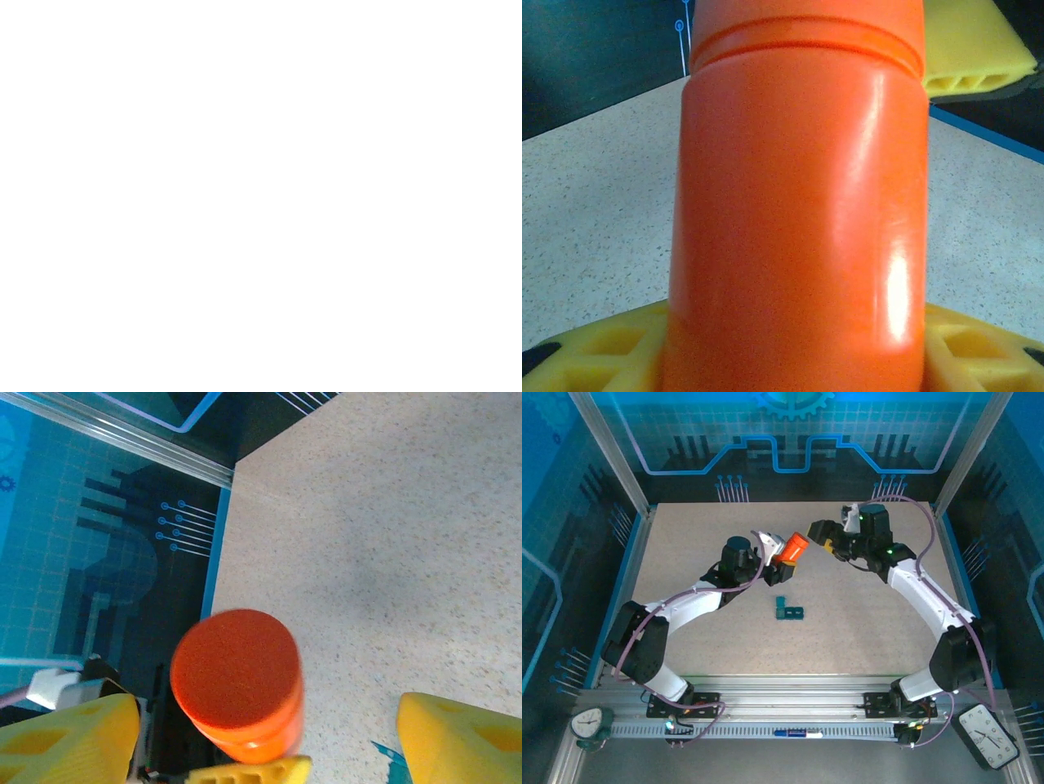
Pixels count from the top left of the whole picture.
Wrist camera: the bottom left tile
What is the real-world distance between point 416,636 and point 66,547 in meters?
0.657

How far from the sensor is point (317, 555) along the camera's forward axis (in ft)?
1.570

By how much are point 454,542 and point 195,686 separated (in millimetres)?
304

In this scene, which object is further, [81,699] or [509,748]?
[81,699]

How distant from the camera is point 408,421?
38.7 centimetres

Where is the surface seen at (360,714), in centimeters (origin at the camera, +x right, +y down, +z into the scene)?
(11.4, 14.3, 36.9)

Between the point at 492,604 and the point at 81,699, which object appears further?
the point at 492,604

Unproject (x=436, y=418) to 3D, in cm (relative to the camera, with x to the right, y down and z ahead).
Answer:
(19.7, -19.6, 35.8)

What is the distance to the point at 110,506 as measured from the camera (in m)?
0.692

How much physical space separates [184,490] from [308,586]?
1.543ft

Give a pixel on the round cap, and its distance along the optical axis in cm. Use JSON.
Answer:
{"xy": [233, 670], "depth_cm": 12.2}

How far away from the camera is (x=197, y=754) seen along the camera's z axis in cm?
19.6

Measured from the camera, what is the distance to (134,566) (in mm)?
720

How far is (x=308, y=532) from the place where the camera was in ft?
1.656

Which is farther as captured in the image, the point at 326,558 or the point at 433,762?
the point at 326,558

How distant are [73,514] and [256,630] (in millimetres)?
672

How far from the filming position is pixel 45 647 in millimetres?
623

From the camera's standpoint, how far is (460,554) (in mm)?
310
